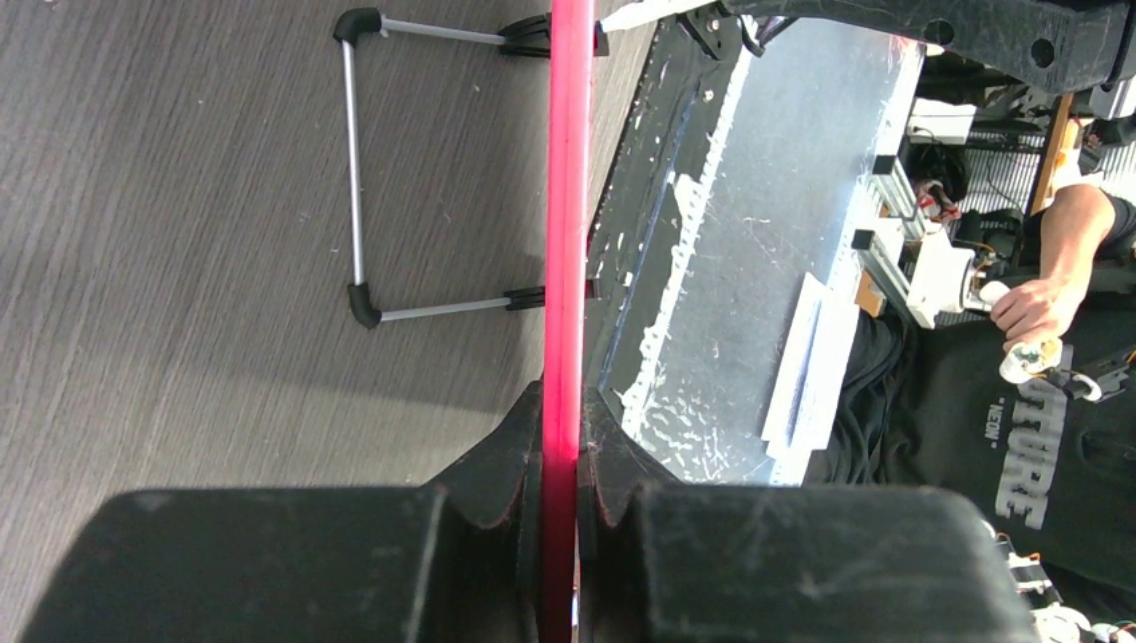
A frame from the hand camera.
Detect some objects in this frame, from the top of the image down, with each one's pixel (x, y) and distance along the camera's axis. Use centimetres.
white paper sheet: [801, 411]; 77.1 cm
black t-shirt: [1050, 472]; 95.9 cm

